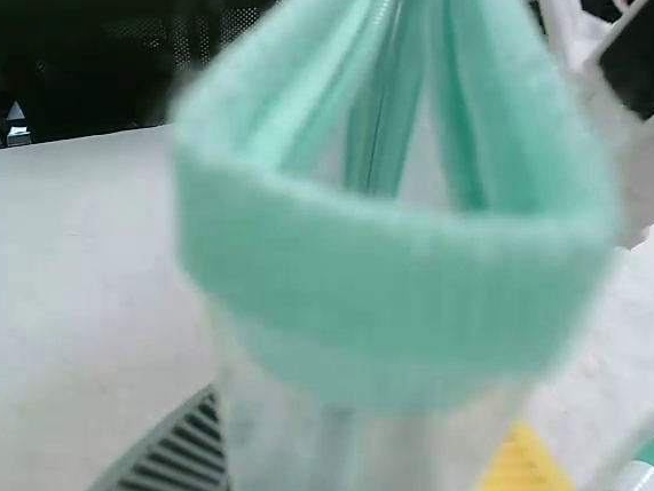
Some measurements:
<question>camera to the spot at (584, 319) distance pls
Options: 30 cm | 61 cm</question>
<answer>30 cm</answer>
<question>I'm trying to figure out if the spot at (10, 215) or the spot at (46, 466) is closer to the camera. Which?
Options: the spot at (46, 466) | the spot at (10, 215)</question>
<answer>the spot at (46, 466)</answer>
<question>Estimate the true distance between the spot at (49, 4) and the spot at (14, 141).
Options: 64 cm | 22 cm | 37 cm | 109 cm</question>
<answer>22 cm</answer>
